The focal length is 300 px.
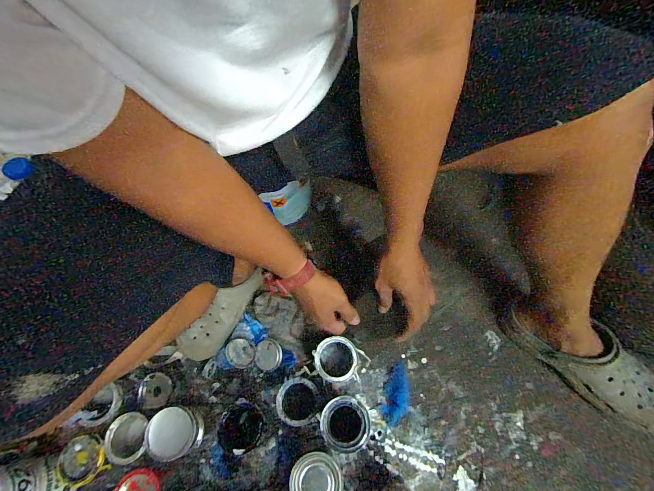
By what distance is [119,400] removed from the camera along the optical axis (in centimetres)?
54.2

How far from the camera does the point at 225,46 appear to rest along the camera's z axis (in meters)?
0.234

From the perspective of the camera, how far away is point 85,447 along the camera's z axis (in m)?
0.504

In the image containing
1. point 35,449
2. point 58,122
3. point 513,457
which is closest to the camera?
point 58,122

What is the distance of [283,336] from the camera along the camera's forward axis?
603 millimetres

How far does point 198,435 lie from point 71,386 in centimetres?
36.0

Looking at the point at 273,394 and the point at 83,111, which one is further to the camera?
the point at 273,394

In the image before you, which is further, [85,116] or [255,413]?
[255,413]

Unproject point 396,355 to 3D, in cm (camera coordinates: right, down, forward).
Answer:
(14.1, 22.6, 61.8)

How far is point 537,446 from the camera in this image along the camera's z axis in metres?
0.522

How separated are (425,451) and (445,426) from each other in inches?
2.25

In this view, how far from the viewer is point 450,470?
21.07 inches

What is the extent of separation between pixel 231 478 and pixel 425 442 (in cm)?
35.1

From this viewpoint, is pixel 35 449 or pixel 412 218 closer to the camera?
pixel 412 218

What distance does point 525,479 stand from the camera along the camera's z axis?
51.4 cm

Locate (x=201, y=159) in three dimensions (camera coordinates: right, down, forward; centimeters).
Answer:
(-12.2, -8.2, 29.2)

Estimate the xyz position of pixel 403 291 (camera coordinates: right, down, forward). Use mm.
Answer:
(114, 69, 451)

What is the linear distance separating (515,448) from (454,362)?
0.164 meters

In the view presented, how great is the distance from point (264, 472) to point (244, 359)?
0.193m

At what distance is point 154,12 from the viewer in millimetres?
190

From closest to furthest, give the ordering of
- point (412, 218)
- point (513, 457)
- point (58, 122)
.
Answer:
point (58, 122), point (412, 218), point (513, 457)

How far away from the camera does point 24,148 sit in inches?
7.79

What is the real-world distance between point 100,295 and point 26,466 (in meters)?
0.428
